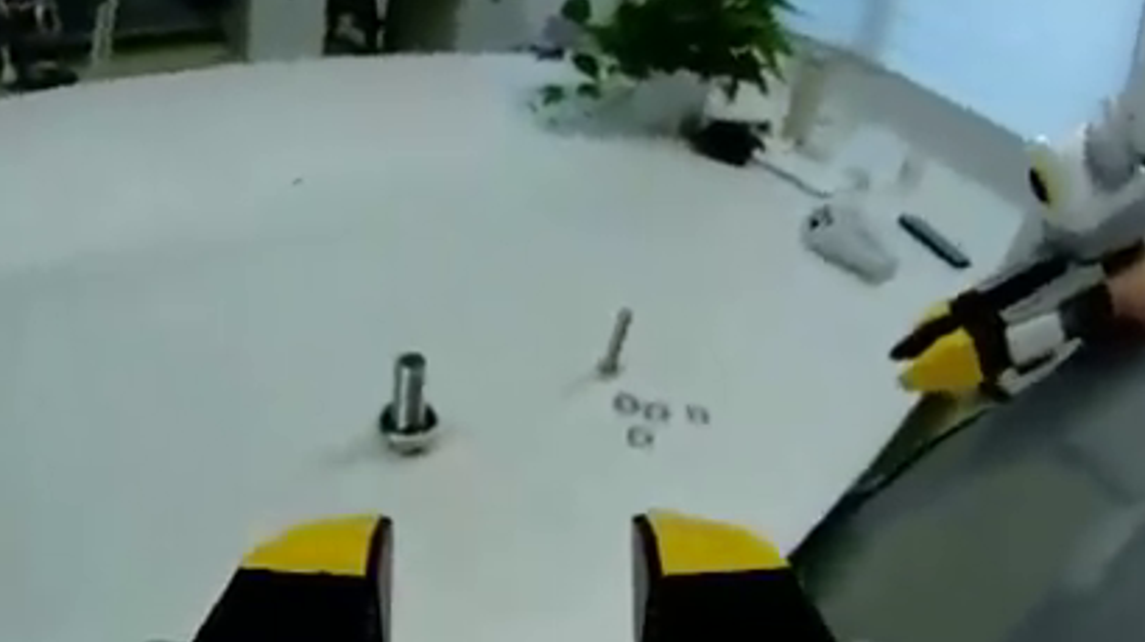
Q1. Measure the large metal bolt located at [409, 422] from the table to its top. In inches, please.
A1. 2.6 inches

